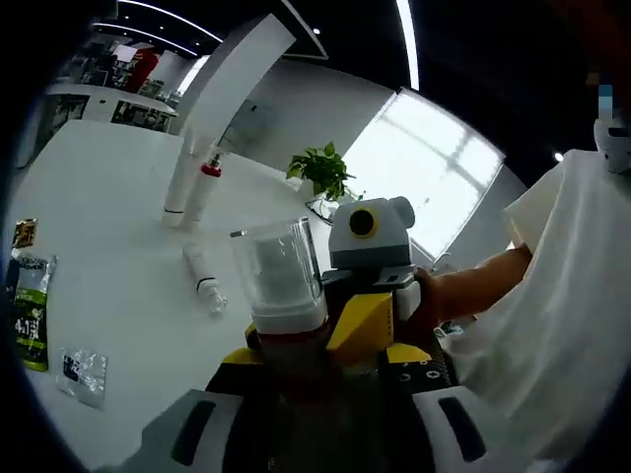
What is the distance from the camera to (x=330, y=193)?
1.26 meters

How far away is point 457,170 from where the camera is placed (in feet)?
6.95

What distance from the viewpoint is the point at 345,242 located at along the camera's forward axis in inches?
7.56

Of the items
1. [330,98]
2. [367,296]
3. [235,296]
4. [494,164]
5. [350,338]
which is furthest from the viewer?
[330,98]

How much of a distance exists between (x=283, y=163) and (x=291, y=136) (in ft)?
1.41

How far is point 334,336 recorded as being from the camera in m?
0.07

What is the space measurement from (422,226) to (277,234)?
2591mm

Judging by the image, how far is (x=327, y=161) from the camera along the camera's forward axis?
45.53 inches

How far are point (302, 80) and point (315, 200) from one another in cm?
282.3

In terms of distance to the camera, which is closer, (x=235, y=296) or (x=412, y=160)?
(x=235, y=296)

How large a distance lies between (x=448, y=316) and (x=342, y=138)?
2.79 m

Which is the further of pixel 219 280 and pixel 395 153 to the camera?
pixel 395 153

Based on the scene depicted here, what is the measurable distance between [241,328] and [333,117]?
3.00m

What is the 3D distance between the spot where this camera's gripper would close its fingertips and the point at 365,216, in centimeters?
10.9

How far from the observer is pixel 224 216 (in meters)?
0.48

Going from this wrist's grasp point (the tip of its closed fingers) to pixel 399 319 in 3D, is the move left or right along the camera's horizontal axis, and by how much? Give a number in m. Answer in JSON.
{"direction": "right", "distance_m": 0.047}

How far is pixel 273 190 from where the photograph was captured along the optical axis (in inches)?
38.29

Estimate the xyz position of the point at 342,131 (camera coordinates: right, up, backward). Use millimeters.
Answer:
(233, 1608, -2510)

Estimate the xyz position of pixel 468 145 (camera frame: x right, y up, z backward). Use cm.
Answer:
(189.2, 137.7, -201.4)

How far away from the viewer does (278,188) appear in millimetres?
1064

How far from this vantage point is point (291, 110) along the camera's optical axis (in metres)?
2.67

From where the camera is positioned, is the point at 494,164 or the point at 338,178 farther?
the point at 494,164

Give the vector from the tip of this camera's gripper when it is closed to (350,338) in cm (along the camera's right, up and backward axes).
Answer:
(1.2, 1.8, 5.2)

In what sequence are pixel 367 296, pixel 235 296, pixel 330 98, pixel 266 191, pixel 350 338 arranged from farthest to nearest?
1. pixel 330 98
2. pixel 266 191
3. pixel 235 296
4. pixel 367 296
5. pixel 350 338

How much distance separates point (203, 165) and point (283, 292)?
1.120 ft

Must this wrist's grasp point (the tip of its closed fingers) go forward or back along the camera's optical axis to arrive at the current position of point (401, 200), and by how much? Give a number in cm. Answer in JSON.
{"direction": "forward", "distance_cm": 6.6}

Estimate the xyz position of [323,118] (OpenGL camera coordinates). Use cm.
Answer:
(-2.3, 186.8, -255.6)
